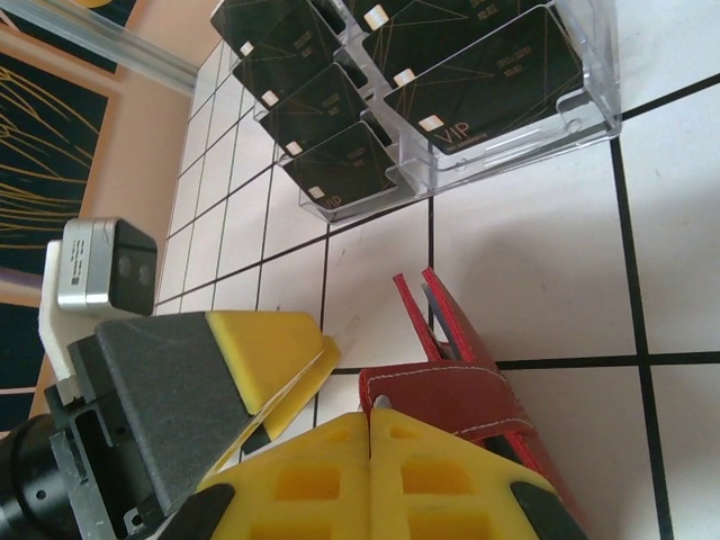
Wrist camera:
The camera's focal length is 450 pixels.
<question>Dragging both straight at the camera, does the red folding wallet reach it after the thin credit card at column 503, row 84?</question>
<answer>No</answer>
<question>Rotate the picture 90 degrees anticlockwise: which edge, bottom or top, is the thin credit card at column 503, row 84 now closer to?</question>
<answer>Top</answer>
<question>Measuring sideways from the thin credit card at column 503, row 84, which edge of the frame, left or right, could a ruler reach only in the longest distance?</question>
<answer>Left</answer>
<question>Printing this photo line by line beginning at the top, would the red folding wallet start printing earlier than the thin credit card at column 503, row 84?</question>
<answer>No</answer>
